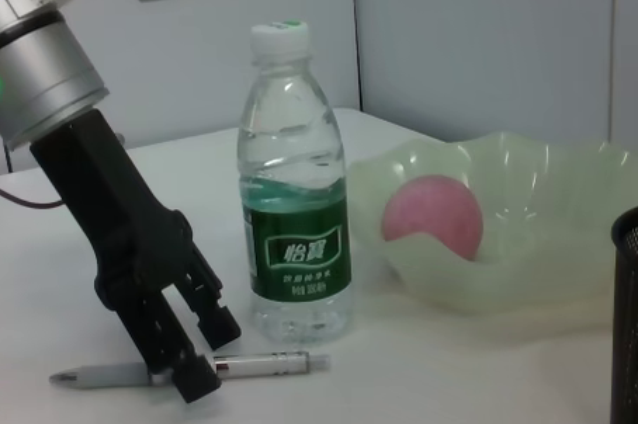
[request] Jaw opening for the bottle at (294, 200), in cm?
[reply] 5.9
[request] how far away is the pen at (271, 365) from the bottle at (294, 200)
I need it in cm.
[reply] 8.9
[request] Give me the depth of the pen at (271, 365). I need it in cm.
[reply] 45.4
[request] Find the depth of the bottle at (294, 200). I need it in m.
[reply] 0.456
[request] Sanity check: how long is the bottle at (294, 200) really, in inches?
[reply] 7.1
